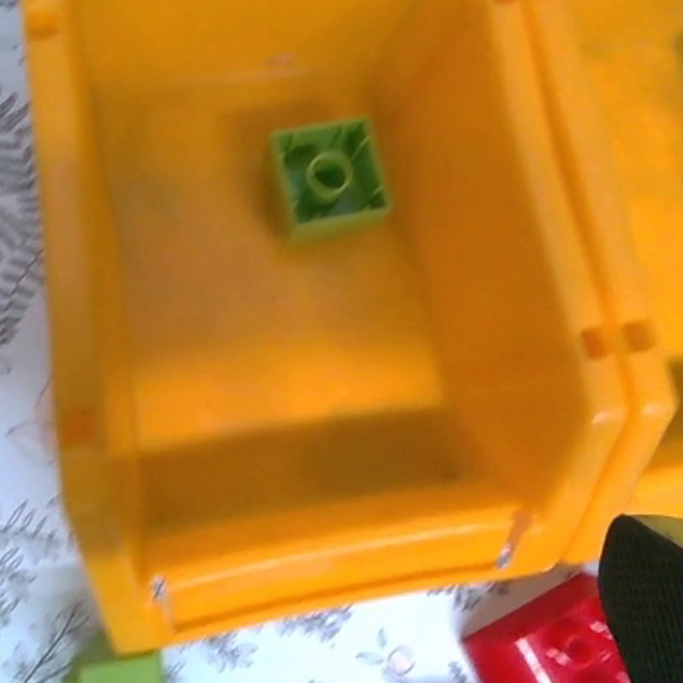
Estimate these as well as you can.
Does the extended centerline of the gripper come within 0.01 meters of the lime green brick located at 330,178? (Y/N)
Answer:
N
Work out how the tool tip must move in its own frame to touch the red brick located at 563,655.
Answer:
right 0.088 meters, down 0.104 meters and forward 0.062 meters
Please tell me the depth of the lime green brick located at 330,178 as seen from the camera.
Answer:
roughly 0.221 meters
